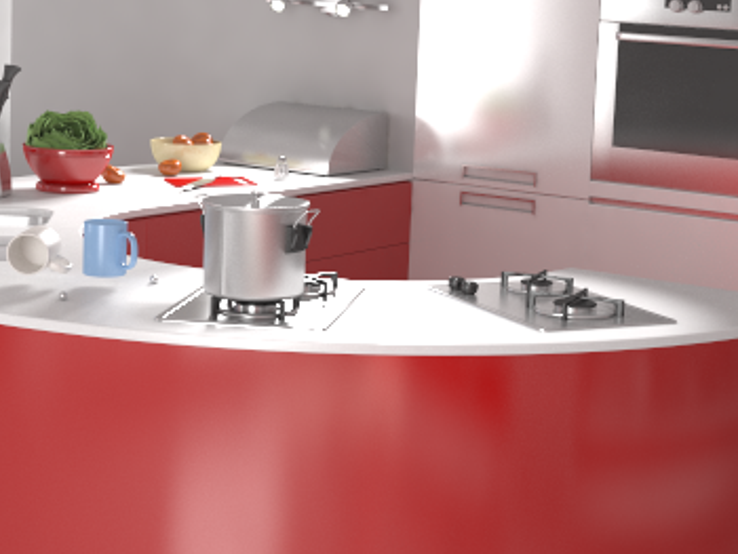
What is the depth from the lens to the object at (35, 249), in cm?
351.8
